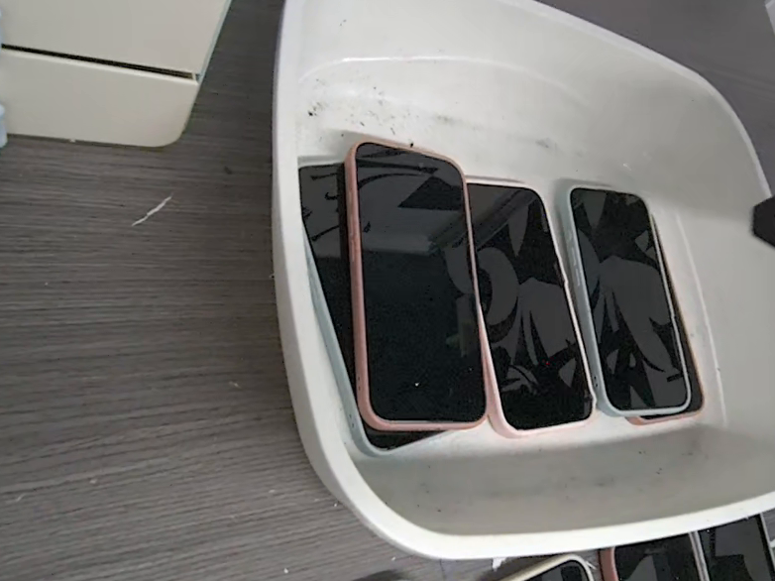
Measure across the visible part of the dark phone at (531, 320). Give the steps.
True size ≈ 14.4 cm
Edges: (507, 185), (550, 426)
Size in the image = √((550 - 507)² + (426 - 185)²) = 245 px
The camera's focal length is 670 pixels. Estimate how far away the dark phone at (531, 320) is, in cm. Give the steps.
Distance = focal length × true size / size in the image = 670 × 14.4 / 245 = 39.4 cm
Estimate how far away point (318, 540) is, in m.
0.309
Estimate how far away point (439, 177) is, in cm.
38.2
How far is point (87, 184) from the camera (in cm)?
30.1
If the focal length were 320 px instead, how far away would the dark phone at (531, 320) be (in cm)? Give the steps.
Distance = focal length × true size / size in the image = 320 × 14.4 / 245 = 18.8 cm
